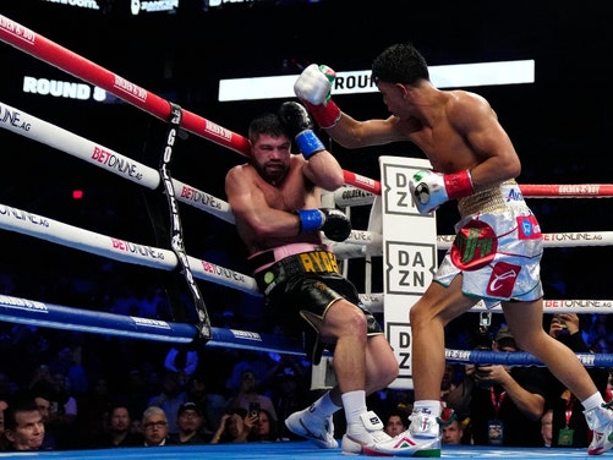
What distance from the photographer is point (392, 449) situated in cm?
277

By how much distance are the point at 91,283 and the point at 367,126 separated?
27.1 ft

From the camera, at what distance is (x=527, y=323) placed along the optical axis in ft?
10.5

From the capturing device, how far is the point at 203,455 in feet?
9.25

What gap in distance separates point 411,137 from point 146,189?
2.95ft

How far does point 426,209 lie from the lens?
9.73 feet

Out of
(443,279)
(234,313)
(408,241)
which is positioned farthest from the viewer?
(234,313)

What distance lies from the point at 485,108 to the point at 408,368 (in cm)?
130

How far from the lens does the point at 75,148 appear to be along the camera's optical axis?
2.73 meters

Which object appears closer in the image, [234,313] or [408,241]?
[408,241]

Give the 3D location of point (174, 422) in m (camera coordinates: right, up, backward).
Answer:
(-0.99, -1.44, -7.29)

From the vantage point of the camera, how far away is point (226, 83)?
44.1 feet

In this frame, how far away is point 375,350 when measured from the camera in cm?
340

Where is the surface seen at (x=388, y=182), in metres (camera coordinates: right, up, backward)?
(0.34, 0.19, -4.01)

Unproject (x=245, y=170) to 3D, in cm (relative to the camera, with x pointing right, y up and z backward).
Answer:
(-22, 22, -354)

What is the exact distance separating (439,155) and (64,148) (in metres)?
1.18

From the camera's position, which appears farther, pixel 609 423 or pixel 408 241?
pixel 408 241

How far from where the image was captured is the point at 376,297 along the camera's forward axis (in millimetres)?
4107

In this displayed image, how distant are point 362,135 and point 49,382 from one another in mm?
4308

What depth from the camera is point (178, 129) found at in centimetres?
326

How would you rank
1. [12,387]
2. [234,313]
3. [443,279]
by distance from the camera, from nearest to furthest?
[443,279] → [12,387] → [234,313]

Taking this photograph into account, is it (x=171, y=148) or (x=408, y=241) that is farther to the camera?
(x=408, y=241)

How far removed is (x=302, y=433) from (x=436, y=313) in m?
0.78
